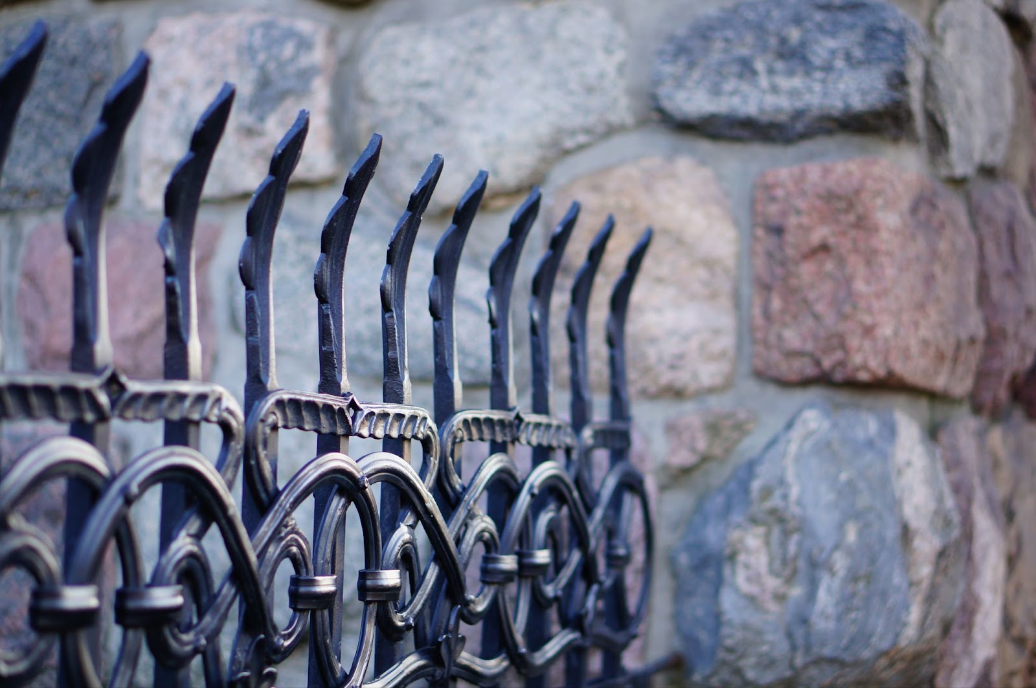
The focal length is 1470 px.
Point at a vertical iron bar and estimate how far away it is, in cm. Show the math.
Location: (399, 362)
Opposite edges: (378, 672), (436, 155)
Size in pixels = sqrt((436 - 378)^2 + (672 - 155)^2) = 520 px
True size ≈ 39.7 cm
Depth = focal length * true size / size in pixels = 1470 * 39.7 / 520 = 112.2 cm
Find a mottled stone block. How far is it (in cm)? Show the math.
Location: (864, 279)
Opposite edges: (756, 184), (974, 376)
Size in pixels = sqrt((974 - 756)^2 + (376 - 184)^2) = 290 px
True size ≈ 32.1 cm
Depth = focal length * true size / size in pixels = 1470 * 32.1 / 290 = 162.7 cm
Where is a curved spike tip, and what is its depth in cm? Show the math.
Location: (336, 270)
Opposite edges: (321, 391), (375, 134)
Size in pixels = sqrt((375 - 321)^2 + (391 - 134)^2) = 263 px
True size ≈ 19.0 cm
Depth = focal length * true size / size in pixels = 1470 * 19.0 / 263 = 106.2 cm
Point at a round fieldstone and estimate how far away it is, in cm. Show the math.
Location: (665, 277)
Opposite edges: (640, 160), (671, 396)
Size in pixels = sqrt((671 - 640)^2 + (396 - 160)^2) = 238 px
True size ≈ 27.3 cm
Depth = focal length * true size / size in pixels = 1470 * 27.3 / 238 = 168.6 cm
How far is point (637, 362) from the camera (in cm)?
168.0
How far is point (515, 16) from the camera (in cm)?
174.9
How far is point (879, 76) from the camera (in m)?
1.605
